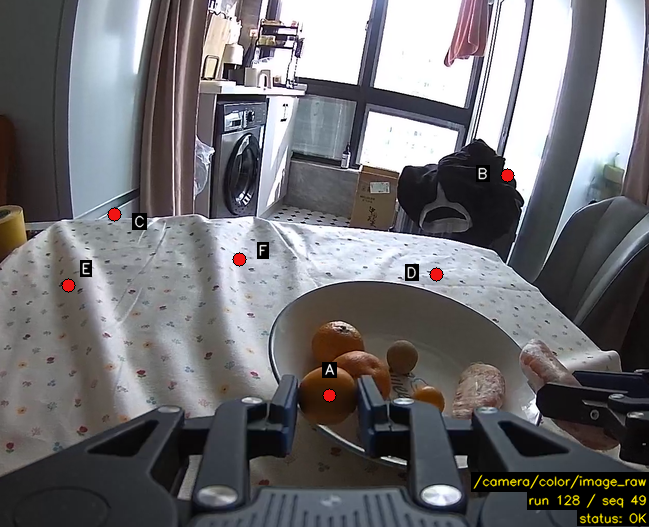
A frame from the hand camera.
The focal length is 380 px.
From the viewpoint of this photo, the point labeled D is 48.7 centimetres away.
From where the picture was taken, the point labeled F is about 44.4 centimetres away.
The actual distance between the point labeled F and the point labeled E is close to 20.1 centimetres.
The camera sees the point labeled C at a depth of 103.2 centimetres.
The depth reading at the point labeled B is 125.0 centimetres.
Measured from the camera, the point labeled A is 12.8 centimetres away.
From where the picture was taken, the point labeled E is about 32.3 centimetres away.
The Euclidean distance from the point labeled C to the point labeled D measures 96.8 centimetres.
